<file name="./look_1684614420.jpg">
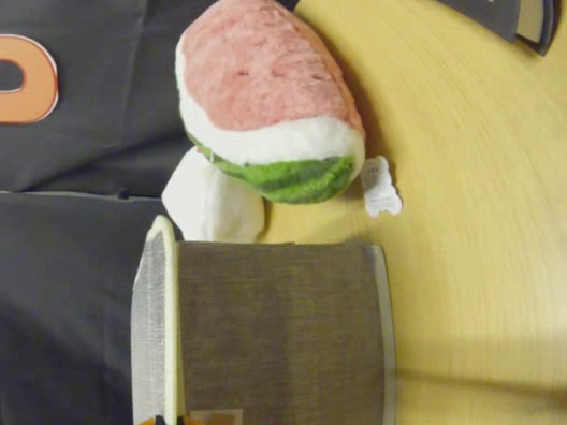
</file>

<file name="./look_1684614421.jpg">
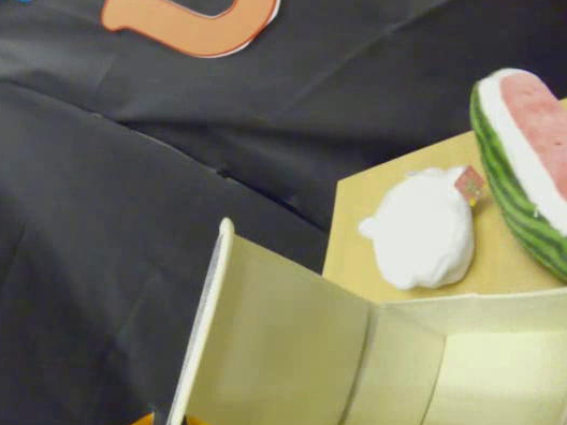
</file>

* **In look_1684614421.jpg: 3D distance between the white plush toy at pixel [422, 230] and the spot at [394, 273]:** 77 millimetres
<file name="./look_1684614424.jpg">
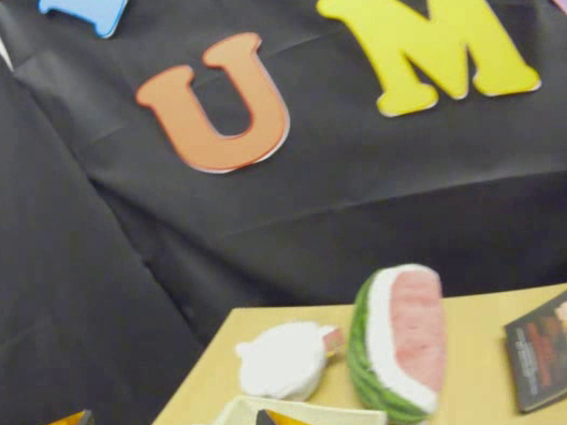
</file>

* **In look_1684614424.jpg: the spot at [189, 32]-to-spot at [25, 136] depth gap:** 100 millimetres
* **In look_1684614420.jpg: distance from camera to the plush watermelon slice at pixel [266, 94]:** 242 millimetres
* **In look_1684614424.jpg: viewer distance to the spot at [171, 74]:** 718 millimetres
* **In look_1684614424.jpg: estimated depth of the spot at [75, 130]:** 806 millimetres
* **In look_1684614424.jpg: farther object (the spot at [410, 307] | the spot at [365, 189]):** the spot at [365, 189]
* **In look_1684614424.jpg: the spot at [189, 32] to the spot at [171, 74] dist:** 128 millimetres
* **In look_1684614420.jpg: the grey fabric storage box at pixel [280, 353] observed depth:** 187 millimetres
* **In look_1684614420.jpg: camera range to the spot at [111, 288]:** 877 millimetres
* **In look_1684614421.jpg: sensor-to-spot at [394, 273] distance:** 436 millimetres
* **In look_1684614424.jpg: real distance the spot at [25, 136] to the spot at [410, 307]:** 1026 millimetres
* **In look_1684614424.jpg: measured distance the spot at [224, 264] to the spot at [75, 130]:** 595 millimetres
